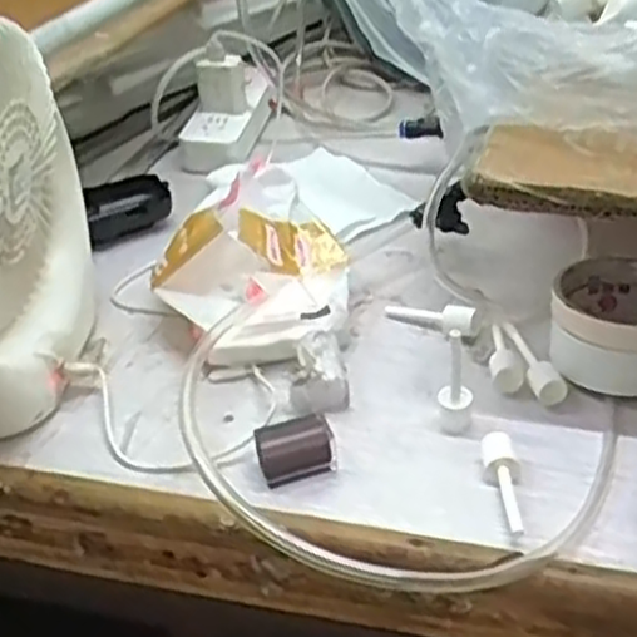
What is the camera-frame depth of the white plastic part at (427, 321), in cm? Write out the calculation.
Edges: (384, 312), (482, 323)
Physical size across the line of sight ≈ 6.4 cm
Size in the image = √((482 − 384)² + (323 − 312)²) = 99 px
Focal length ≈ 900 px
Depth = focal length × physical size ÷ size in the image = 900 × 6.4 ÷ 99 = 58.2 cm
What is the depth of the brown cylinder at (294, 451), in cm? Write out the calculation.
Edges: (258, 460), (333, 437)
Physical size across the line of sight ≈ 4.2 cm
Size in the image = √((333 − 258)² + (460 − 437)²) = 78 px
Depth = focal length × physical size ÷ size in the image = 900 × 4.2 ÷ 78 = 48.5 cm
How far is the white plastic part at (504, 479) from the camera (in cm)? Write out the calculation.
Edges: (490, 432), (523, 534)
Physical size across the line of sight ≈ 5.5 cm
Size in the image = √((523 − 490)² + (534 − 432)²) = 107 px
Depth = focal length × physical size ÷ size in the image = 900 × 5.5 ÷ 107 = 46.3 cm
